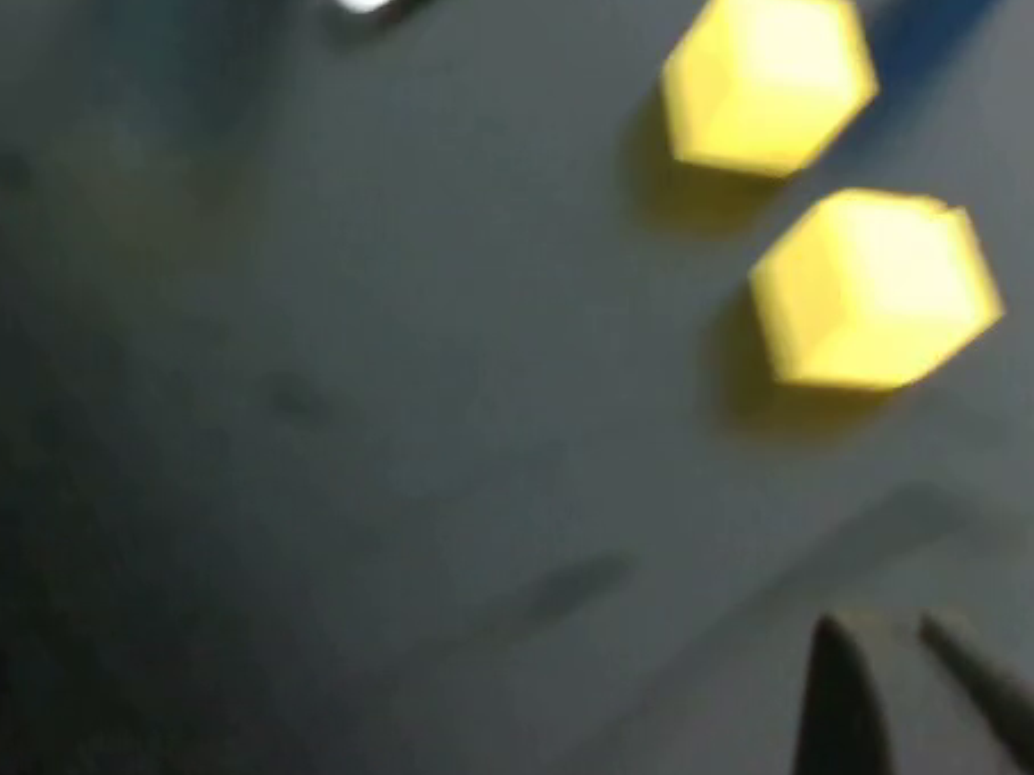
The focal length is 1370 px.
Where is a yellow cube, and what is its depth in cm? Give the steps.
Location: (770, 74)
Opposite edges: (671, 59), (870, 99)
Apparent size = sqrt((870 - 671)^2 + (99 - 59)^2) = 203 px
Physical size ≈ 5.9 cm
Distance = focal length * physical size / apparent size = 1370 * 5.9 / 203 = 39.8 cm
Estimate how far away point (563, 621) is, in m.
0.321
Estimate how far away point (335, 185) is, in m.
0.365
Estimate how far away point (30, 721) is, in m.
0.278
